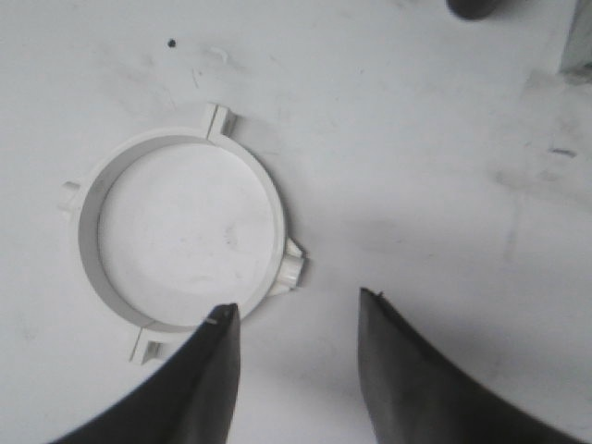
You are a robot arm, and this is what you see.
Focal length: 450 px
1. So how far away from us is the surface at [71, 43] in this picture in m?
approximately 0.280 m
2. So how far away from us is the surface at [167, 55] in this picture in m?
approximately 0.276 m
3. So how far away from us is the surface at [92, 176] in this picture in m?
approximately 0.254 m
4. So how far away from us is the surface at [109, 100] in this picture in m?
approximately 0.277 m
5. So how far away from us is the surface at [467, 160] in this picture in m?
approximately 0.262 m
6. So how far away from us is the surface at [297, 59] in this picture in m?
approximately 0.271 m
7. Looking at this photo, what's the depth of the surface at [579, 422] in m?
approximately 0.252 m
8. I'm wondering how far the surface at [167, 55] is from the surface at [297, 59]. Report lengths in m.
approximately 0.078 m
